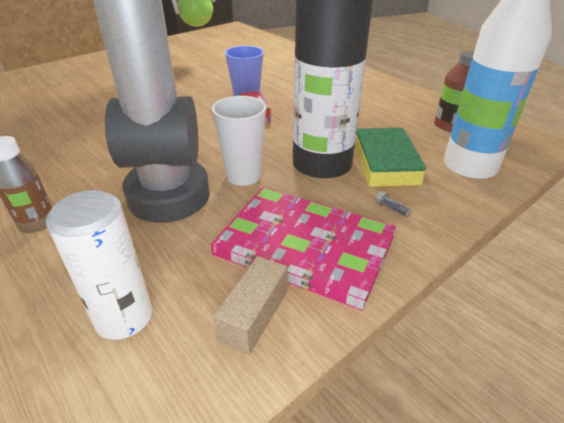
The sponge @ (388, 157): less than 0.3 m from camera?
No.
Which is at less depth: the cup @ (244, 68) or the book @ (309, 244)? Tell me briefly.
Should be the book.
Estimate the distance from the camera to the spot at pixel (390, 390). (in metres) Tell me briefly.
1.09 m, roughly.
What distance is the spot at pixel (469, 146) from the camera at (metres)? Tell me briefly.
0.56 m from the camera.
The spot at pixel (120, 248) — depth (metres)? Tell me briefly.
About 0.32 m.
